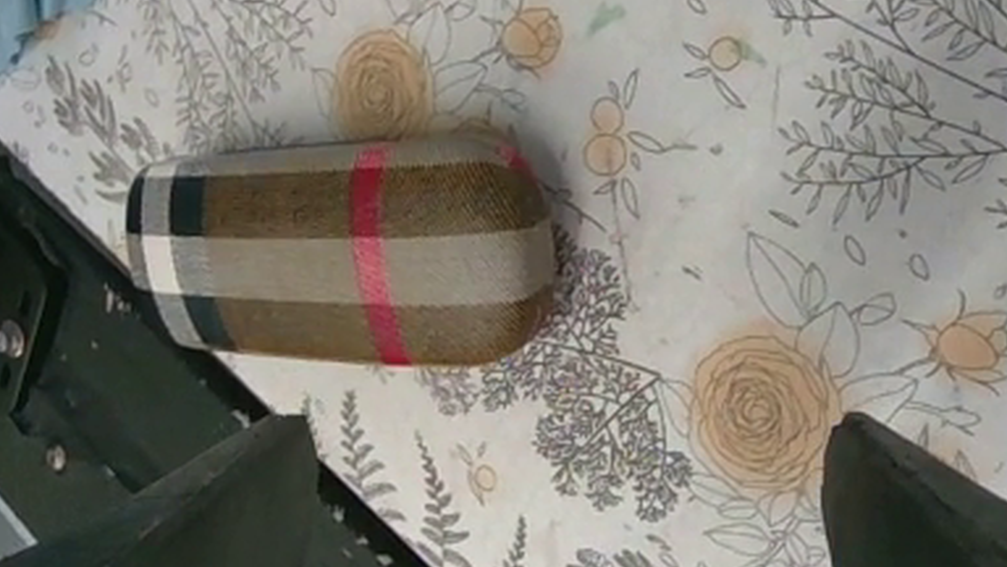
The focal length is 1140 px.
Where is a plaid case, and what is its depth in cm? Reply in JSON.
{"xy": [323, 253], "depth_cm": 30.4}
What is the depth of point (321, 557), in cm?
37.4
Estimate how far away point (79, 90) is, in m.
0.42
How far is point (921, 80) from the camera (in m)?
0.25
